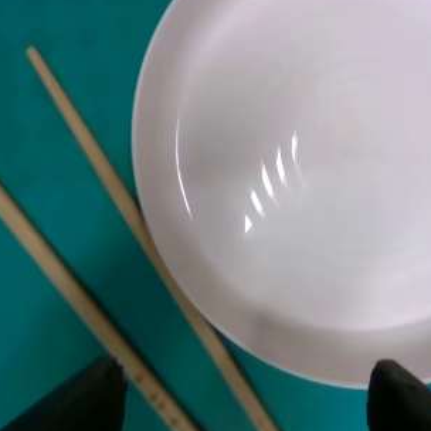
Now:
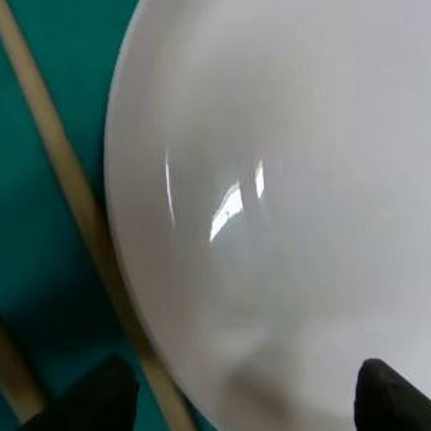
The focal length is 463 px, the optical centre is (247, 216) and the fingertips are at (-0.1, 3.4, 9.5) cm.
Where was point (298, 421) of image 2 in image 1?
[305, 336]
